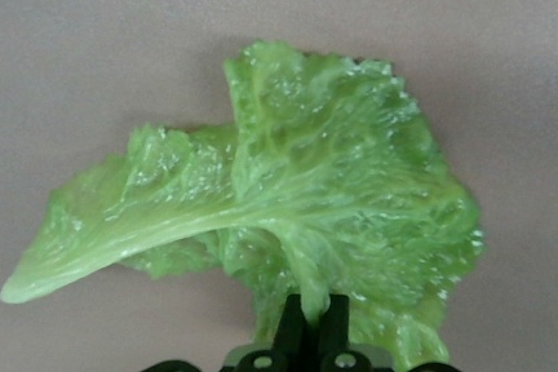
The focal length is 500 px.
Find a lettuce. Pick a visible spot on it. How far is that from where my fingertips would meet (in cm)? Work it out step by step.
Where the fingertips would meet: pixel (316, 343), depth ≈ 16.4 cm
Lettuce: pixel (322, 194), depth ≈ 15.2 cm
Ahead = object depth - fingertip depth = 15.2 - 16.4 = -1.2 cm
Right of the fingertips ≈ 0.3 cm
Down from the fingertips ≈ -5.0 cm
Total distance = √(ahead² + right² + down²) = √((-1.2)² + 0.3² + (-5.0)²) = 5.2 cm
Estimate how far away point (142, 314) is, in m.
0.195
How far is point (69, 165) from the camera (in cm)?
17.9
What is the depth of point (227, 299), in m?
0.194
